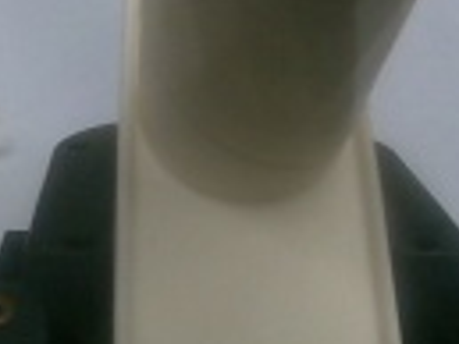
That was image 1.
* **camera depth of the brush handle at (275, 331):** 7.7 centimeters
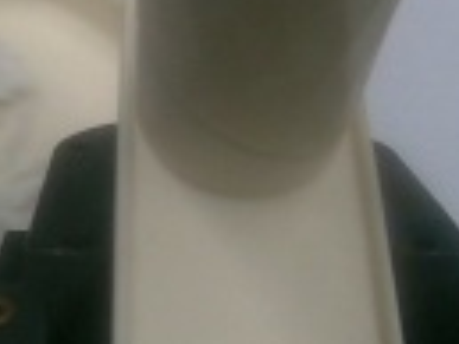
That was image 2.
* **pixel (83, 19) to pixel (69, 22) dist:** 0.5 centimeters
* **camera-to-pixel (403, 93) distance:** 27.7 centimeters
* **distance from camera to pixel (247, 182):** 8.7 centimeters
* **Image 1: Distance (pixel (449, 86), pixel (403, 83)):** 1.8 centimeters
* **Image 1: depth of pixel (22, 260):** 8.1 centimeters
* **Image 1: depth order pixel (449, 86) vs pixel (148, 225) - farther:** Pixel (449, 86)
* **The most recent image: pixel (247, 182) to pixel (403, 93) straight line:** 20.1 centimeters
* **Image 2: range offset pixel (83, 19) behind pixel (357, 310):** 16.4 centimeters
